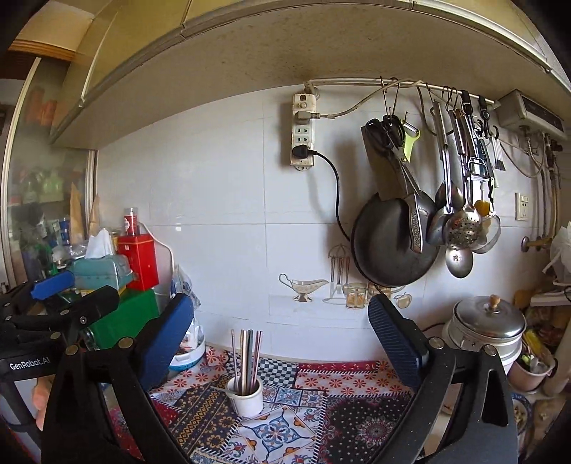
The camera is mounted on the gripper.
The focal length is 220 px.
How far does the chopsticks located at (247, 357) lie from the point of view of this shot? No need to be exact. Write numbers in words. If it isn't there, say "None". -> fifty centimetres
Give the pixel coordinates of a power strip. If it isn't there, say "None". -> (303, 132)
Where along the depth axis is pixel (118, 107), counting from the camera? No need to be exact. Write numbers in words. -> forty-five centimetres
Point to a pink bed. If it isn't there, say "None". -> None
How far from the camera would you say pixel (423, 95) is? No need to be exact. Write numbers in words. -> thirty-nine centimetres
